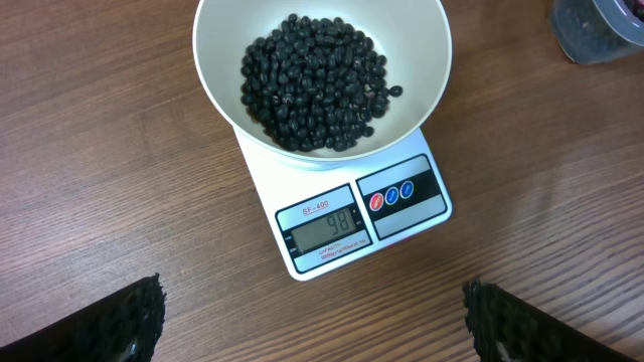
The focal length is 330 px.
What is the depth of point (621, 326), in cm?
29.3
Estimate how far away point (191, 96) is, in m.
0.303
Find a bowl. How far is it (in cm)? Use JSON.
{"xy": [406, 25], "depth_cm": 25.1}
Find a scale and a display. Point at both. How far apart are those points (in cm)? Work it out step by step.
Scale: at (343, 209), depth ≈ 27.4 cm
Display: at (332, 226), depth ≈ 27.2 cm
Offset across the image ≈ 1.7 cm
Depth offset = 27.4 - 27.2 = 0.2 cm
Total distance = √(offset across the image² + depth offset²) = √(1.7² + 0.2²) = 1.7 cm
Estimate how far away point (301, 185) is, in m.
0.272
